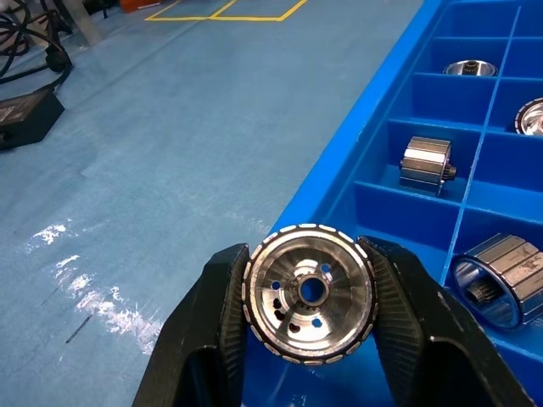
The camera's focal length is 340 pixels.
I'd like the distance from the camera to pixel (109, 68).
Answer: 45.2 centimeters from the camera.
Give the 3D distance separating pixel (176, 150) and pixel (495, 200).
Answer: Straight line: 22.8 centimeters.
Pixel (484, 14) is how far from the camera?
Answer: It's roughly 25.4 centimeters from the lens.
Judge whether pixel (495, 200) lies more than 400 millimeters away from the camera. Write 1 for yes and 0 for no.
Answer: 0
